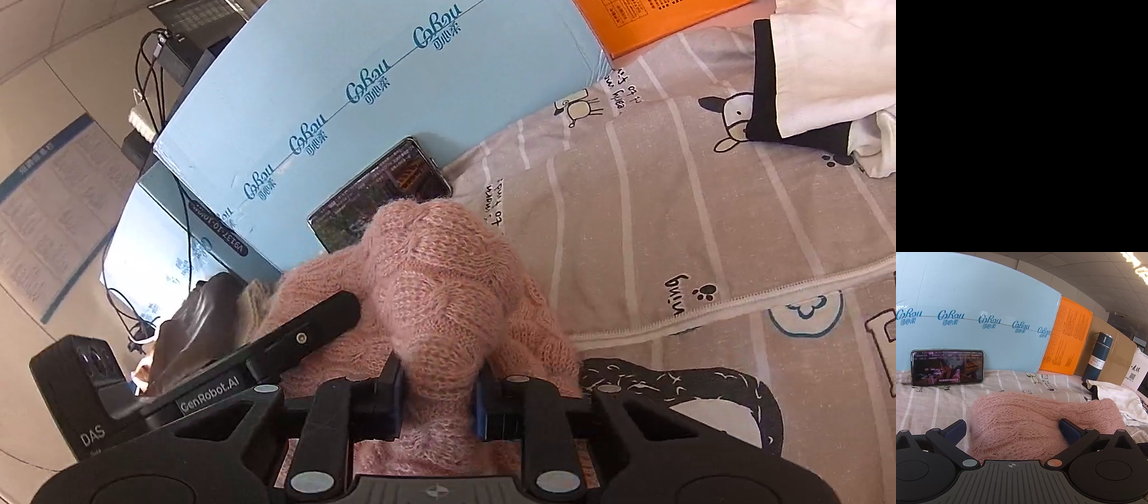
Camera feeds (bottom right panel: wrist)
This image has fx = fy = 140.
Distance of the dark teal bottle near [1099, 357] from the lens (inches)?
About 20.6 in
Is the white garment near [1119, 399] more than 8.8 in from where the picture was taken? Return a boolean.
True
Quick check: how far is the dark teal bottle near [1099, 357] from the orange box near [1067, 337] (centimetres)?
About 15.4 cm
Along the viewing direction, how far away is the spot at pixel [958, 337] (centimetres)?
About 27.6 cm
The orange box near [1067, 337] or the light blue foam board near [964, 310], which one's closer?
The light blue foam board
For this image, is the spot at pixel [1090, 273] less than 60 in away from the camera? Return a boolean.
False
